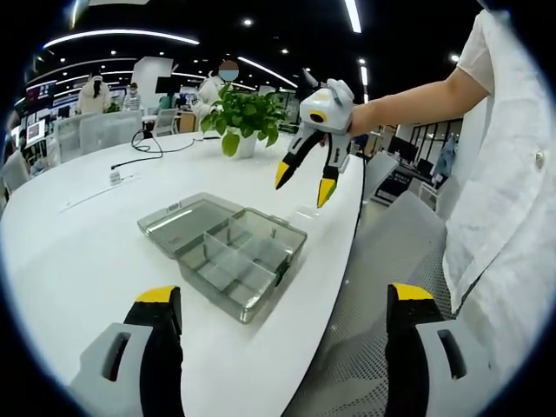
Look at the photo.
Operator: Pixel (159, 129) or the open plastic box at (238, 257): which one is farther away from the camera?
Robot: pixel (159, 129)
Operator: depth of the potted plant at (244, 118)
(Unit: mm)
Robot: 631 millimeters
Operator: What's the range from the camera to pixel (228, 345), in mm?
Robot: 149 millimeters
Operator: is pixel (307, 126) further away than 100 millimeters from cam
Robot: yes
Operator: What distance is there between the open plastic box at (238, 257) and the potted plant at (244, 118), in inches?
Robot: 23.1 inches
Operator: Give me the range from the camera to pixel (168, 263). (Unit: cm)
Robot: 22.2 centimeters
